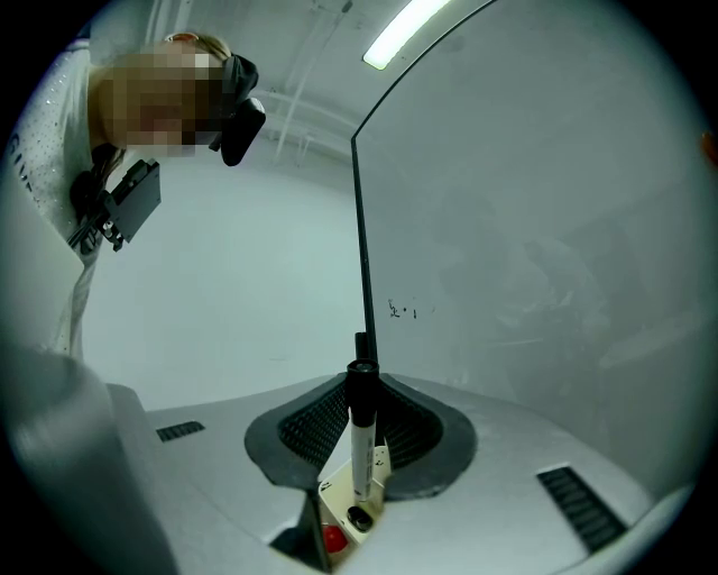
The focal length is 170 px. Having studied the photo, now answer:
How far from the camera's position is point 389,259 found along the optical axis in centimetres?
23.7

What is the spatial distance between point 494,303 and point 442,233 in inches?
3.64

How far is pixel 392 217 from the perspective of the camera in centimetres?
24.5

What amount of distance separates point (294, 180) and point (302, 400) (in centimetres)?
216.6

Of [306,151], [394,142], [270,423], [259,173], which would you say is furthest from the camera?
[306,151]

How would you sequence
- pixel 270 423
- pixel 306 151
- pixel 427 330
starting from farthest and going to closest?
1. pixel 306 151
2. pixel 427 330
3. pixel 270 423

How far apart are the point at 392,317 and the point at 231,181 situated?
2.02m

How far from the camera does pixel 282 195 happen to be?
1534 mm

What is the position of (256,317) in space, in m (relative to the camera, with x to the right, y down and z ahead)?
(-0.757, 0.219, 1.118)

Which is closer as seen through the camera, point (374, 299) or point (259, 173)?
point (374, 299)

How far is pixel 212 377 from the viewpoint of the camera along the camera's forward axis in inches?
33.27

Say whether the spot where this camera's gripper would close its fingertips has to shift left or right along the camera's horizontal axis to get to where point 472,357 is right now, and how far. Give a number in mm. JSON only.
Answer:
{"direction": "right", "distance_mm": 108}

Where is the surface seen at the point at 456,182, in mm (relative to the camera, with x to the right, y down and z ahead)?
(110, -120, 161)

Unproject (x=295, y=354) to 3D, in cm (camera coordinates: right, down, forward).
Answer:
(-47.9, 50.0, 117.0)

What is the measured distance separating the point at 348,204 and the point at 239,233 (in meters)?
1.26

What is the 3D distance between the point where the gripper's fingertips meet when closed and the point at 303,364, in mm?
1262

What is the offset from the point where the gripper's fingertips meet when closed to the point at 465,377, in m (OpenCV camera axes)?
(0.103, 0.030, 0.023)

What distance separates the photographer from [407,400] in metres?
0.07

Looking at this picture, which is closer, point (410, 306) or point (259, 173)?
point (410, 306)

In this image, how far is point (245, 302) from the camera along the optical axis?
3.641ft

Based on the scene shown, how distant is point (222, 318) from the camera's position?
1.00m

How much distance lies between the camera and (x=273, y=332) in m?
1.15

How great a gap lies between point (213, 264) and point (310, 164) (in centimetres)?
169.5

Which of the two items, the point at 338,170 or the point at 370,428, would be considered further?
the point at 338,170

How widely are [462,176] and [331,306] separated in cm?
136.1

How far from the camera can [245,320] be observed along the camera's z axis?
3.524 ft

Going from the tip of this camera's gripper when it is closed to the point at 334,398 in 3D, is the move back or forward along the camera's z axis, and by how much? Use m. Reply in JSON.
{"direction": "back", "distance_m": 0.020}
